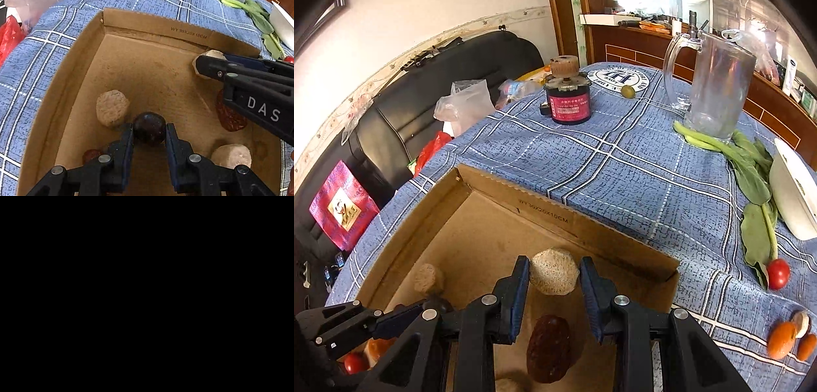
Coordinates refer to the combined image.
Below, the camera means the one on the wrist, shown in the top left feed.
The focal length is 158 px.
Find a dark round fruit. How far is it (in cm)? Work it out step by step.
Position in the image: (149, 129)
Endpoints: (149, 111), (149, 145)
Span in the image = 145 - 111 = 34 px
Real span: about 2.6 cm
Depth = focal length * real span / span in the image = 158 * 2.6 / 34 = 12.1 cm
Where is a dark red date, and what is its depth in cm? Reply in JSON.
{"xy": [230, 121], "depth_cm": 13.0}
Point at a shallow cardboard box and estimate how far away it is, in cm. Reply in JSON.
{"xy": [155, 30], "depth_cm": 16.9}
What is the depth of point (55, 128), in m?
0.11
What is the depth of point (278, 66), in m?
0.11
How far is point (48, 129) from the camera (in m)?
0.10
